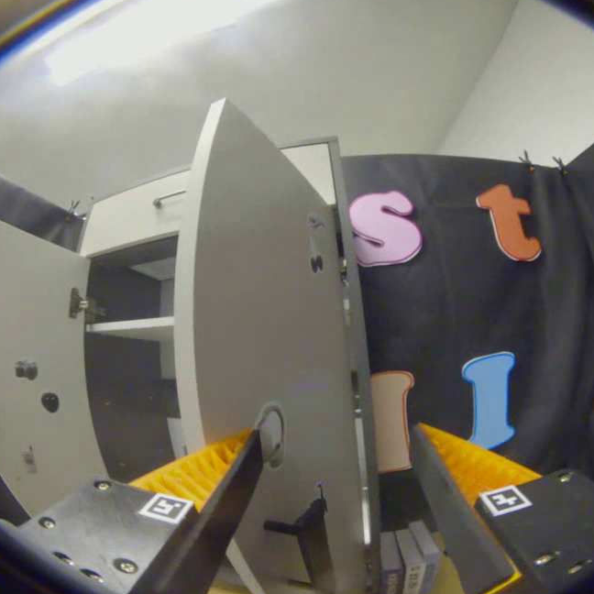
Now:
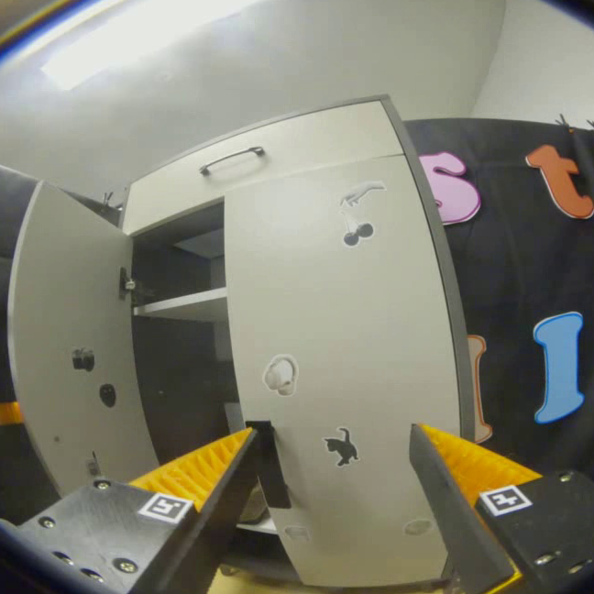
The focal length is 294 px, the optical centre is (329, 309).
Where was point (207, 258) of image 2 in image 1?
[159, 280]
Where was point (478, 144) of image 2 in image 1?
[430, 183]
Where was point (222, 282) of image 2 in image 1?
[170, 307]
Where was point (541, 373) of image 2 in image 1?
[469, 408]
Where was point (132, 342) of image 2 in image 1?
[84, 356]
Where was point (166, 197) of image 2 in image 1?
[123, 224]
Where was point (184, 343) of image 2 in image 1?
[133, 359]
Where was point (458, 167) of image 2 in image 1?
[406, 206]
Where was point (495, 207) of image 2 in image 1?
[436, 248]
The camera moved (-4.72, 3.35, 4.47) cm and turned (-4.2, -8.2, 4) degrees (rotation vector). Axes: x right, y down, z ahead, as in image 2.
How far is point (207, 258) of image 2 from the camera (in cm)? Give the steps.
Same point in image 1: (159, 280)
Lens distortion: too large to triangulate
Estimated depth: about 68.3 cm
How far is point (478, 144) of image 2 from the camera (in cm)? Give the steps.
Same point in image 1: (430, 183)
Lens distortion: too large to triangulate
Estimated depth: about 61.1 cm
